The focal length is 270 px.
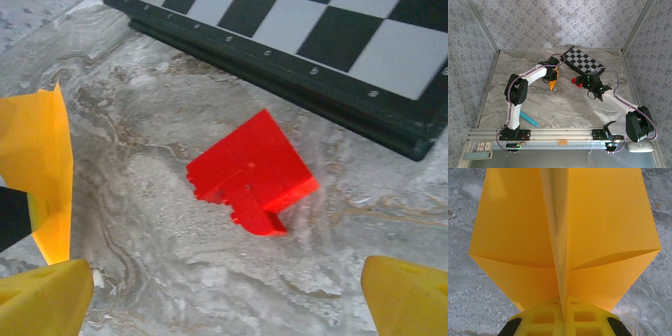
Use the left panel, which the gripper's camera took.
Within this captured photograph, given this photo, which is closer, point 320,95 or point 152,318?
point 320,95

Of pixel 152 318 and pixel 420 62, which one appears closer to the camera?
pixel 420 62

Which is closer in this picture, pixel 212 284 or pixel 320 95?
pixel 320 95

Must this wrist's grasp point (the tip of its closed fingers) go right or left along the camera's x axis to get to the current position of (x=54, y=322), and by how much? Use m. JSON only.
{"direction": "left", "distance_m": 0.048}

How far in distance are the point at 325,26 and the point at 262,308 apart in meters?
0.202

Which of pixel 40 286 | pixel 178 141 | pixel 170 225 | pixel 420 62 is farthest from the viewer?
pixel 178 141

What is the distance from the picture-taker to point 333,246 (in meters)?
0.185

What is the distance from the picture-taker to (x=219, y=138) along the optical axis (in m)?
0.247

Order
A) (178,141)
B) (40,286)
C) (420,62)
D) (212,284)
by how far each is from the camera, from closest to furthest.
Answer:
1. (40,286)
2. (420,62)
3. (212,284)
4. (178,141)

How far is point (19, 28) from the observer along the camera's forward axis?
1.630ft

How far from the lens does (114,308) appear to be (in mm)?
252

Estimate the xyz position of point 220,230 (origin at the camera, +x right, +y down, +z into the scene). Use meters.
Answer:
(-0.004, 0.051, 0.225)

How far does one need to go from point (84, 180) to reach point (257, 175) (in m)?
0.226

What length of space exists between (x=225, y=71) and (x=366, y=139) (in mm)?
141

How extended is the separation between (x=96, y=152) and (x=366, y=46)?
288 millimetres

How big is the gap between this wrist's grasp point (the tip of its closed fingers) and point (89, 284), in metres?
0.048

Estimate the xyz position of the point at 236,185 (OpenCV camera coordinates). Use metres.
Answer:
(0.008, 0.012, 0.193)

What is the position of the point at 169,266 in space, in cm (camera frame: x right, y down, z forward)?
(-4.8, 8.6, 23.8)

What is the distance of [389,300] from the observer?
0.262 ft

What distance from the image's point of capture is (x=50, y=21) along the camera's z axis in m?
0.457

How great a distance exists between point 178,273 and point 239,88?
17.3 centimetres

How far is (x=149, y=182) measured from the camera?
272 millimetres

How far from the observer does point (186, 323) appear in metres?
0.218

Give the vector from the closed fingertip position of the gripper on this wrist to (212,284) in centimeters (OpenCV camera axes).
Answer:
(-1.1, 5.7, 12.3)

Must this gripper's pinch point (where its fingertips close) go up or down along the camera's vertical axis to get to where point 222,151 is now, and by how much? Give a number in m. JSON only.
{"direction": "up", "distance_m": 0.048}

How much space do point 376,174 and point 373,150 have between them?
0.054 feet

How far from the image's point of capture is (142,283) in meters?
0.246
